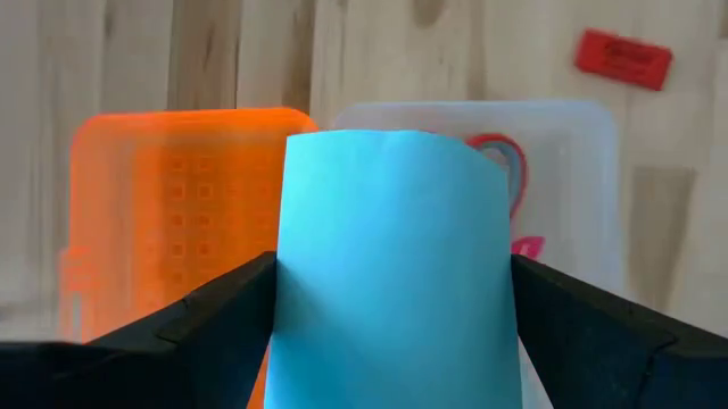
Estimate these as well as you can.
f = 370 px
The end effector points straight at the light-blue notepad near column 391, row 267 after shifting four millimetres to the left and fourteen millimetres up.
